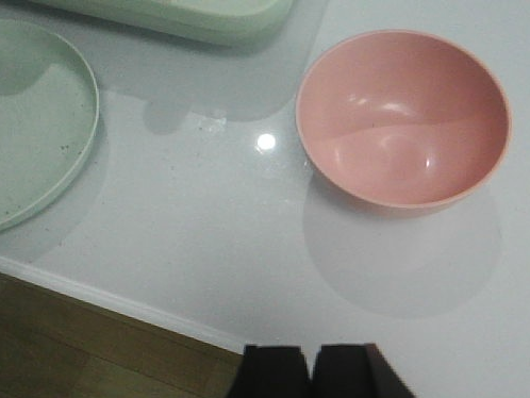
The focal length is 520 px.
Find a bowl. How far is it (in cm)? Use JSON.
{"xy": [402, 114], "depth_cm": 37.6}
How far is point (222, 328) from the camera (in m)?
0.335
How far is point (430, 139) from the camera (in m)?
0.365
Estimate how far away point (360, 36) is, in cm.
35.4
